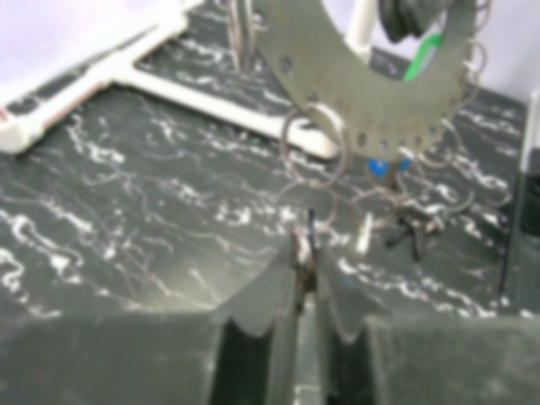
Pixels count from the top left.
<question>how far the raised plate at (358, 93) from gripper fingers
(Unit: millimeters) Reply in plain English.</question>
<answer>The gap between the jaw tips and the raised plate at (358, 93) is about 68 mm.</answer>
